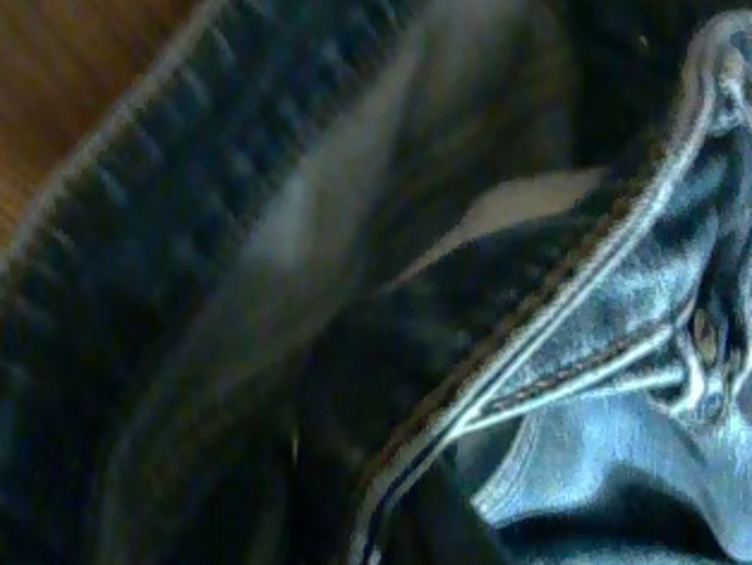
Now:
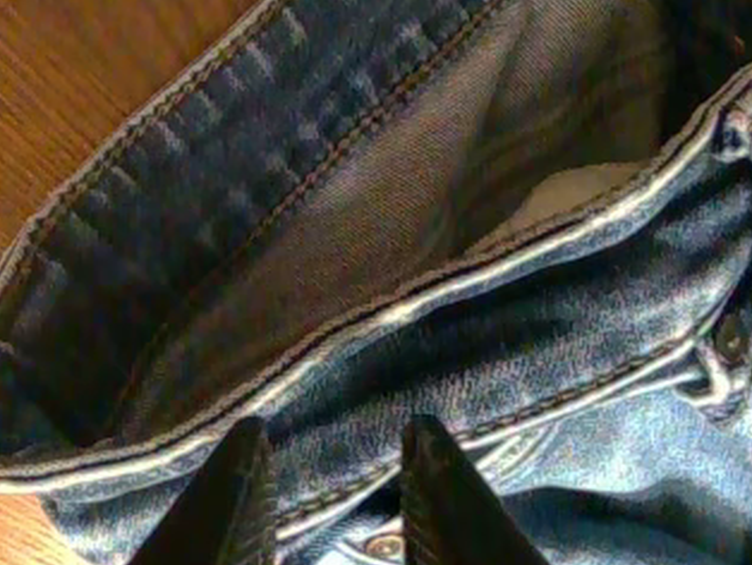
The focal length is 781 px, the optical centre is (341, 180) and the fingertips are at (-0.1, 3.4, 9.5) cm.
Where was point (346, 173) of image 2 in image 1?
[276, 209]
